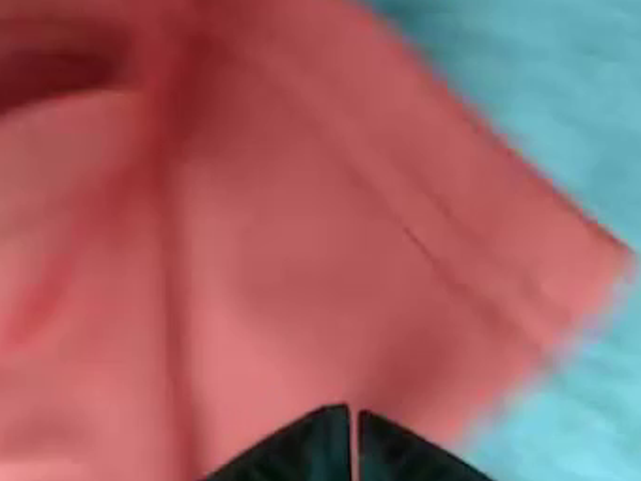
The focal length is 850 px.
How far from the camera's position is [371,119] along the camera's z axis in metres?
0.148

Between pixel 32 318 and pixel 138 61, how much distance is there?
0.174 ft

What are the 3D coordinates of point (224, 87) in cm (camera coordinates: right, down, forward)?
(-1.6, -2.6, 15.0)

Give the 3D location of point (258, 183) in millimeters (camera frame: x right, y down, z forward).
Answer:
(-11, -10, 155)

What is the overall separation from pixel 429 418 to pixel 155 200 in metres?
0.067

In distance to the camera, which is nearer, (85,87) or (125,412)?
(85,87)

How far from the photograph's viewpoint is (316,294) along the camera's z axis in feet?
0.527

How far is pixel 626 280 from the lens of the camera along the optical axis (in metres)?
0.168

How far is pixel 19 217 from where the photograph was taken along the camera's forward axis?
0.506 feet

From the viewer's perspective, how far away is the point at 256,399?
170mm

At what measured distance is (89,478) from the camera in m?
0.176

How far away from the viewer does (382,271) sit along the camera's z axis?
158 millimetres

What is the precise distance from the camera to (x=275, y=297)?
162mm

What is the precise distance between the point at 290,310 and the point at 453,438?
0.044m

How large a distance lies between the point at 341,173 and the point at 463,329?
38 mm

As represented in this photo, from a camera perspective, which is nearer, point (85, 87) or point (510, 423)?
point (85, 87)

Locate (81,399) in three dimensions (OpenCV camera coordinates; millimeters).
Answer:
(-47, 31, 170)

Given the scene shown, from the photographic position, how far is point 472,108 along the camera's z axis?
0.155 meters

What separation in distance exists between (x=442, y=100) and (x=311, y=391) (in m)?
0.062

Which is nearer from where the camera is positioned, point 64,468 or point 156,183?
point 156,183
